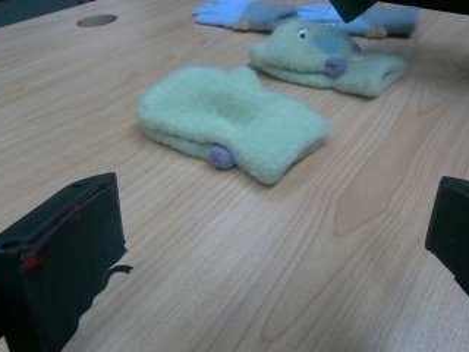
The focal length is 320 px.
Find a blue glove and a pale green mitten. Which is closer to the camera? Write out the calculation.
Blue glove: pixel (241, 15), depth ≈ 35.8 cm
Pale green mitten: pixel (309, 55), depth ≈ 25.2 cm
Compare the depths: 25.2 < 35.8
Answer: pale green mitten
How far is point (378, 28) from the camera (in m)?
0.320
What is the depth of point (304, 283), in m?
0.132
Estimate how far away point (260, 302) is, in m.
0.127
